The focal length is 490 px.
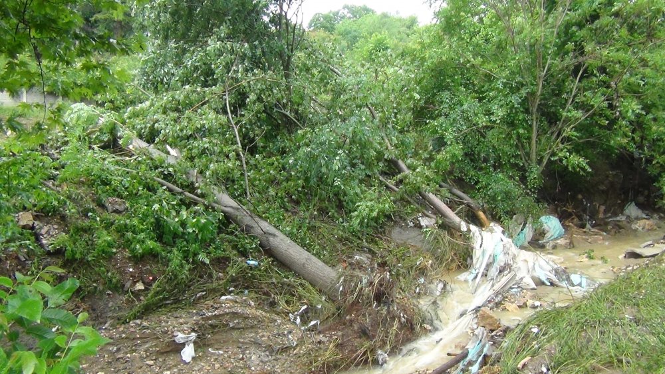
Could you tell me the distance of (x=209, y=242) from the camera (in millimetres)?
5254

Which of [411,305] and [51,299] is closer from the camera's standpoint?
[51,299]

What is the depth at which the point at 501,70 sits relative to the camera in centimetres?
808

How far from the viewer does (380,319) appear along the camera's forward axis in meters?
4.70

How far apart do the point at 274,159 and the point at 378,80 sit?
2474 millimetres

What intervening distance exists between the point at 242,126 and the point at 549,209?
19.3 ft

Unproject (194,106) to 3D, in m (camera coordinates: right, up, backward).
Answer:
(-1.77, 1.04, -6.34)

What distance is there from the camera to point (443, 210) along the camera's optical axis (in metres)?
7.18

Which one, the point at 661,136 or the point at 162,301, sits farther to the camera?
the point at 661,136

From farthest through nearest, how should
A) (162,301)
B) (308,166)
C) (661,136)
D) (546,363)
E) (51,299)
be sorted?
(661,136) → (308,166) → (162,301) → (546,363) → (51,299)

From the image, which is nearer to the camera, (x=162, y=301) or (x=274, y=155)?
(x=162, y=301)

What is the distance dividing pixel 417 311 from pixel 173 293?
2.42m

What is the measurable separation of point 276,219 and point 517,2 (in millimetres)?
5472

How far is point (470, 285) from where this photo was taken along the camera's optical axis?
6004 mm

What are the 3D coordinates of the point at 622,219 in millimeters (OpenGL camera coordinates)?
(5341, -607, -9102)

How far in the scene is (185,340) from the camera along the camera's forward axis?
4168 mm

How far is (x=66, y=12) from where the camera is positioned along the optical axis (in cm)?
247

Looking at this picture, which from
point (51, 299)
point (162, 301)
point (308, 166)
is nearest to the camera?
point (51, 299)

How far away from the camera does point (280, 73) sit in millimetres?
6789

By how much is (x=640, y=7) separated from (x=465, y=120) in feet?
9.50

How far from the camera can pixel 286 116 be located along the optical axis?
719 cm

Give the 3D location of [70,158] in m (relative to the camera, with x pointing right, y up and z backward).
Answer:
(-2.57, 0.28, -4.84)

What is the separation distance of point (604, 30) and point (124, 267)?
7.48 metres
